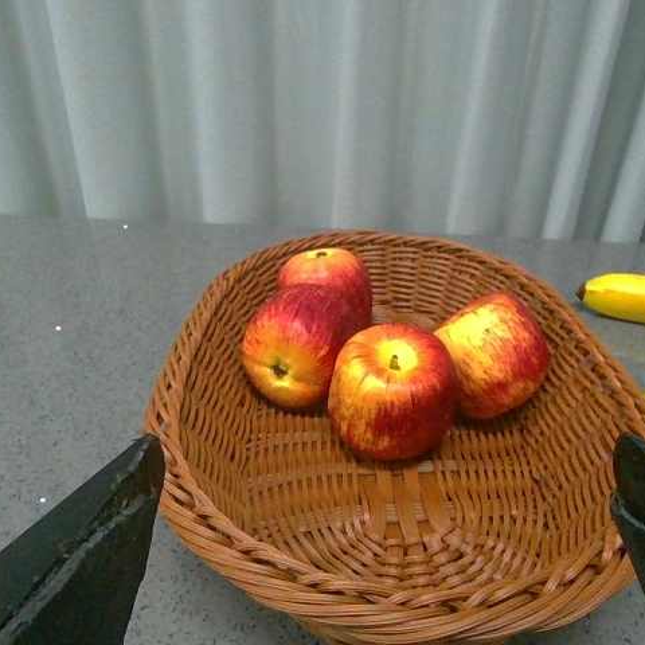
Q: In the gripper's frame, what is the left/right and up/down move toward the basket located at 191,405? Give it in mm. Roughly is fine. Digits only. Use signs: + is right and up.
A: -77, -93
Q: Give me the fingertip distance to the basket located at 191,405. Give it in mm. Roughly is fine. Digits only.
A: 178
